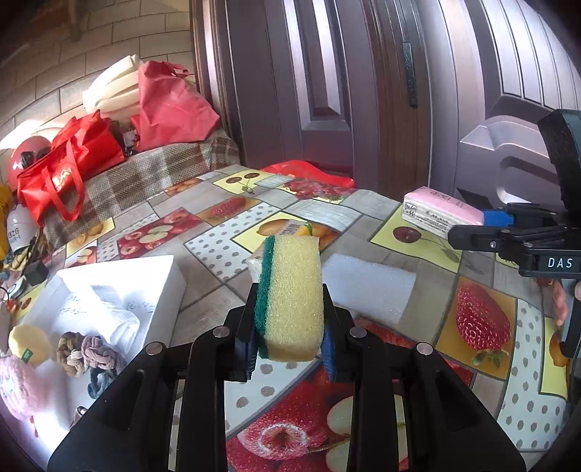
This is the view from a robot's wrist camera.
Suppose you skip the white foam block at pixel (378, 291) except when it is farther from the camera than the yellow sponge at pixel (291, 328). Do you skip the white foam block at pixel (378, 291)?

No.

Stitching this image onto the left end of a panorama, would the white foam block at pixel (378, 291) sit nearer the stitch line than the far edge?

Yes.

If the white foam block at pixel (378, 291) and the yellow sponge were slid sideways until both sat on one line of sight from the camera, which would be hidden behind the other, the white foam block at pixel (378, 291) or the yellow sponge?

The white foam block.

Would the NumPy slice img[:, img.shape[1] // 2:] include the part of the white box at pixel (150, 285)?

No.

